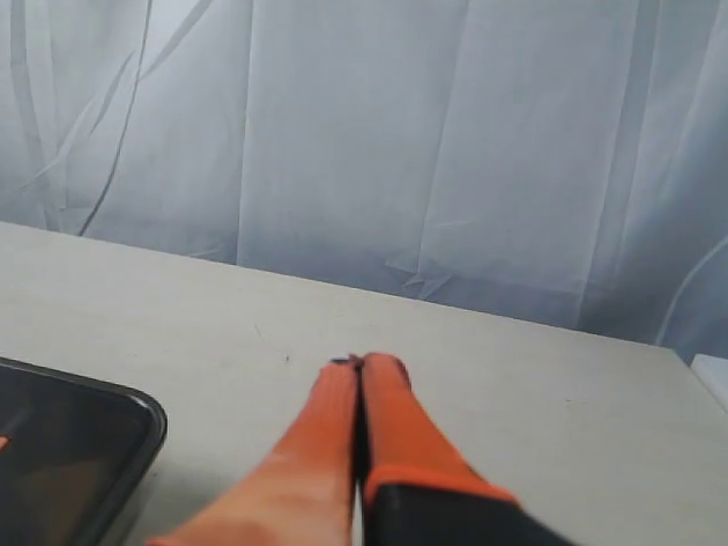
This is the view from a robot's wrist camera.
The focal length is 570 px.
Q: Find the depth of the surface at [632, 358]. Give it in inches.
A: approximately 25.3 in
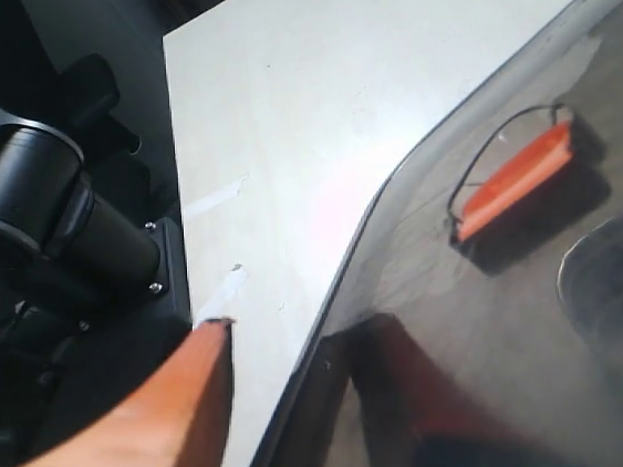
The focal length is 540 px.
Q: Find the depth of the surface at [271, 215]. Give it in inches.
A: approximately 19.7 in
